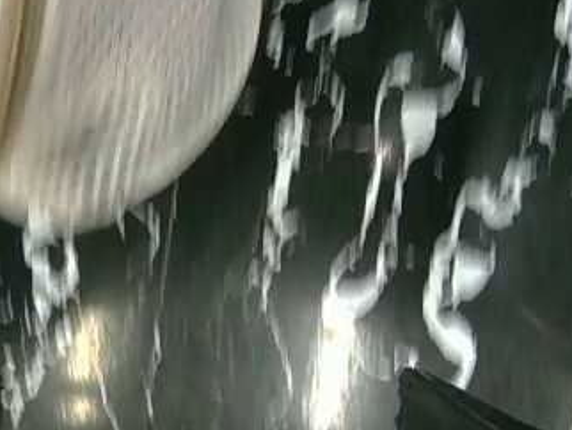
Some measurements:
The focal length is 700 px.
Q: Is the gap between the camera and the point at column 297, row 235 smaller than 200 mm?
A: No.
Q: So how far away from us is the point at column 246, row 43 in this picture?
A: Close to 226 mm.
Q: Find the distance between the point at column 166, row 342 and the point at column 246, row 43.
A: Best guess: 135 mm.
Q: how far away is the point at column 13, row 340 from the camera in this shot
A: It's roughly 301 mm from the lens.
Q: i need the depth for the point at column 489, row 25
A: 268 mm or so.
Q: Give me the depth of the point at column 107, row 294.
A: Somewhere near 294 mm.
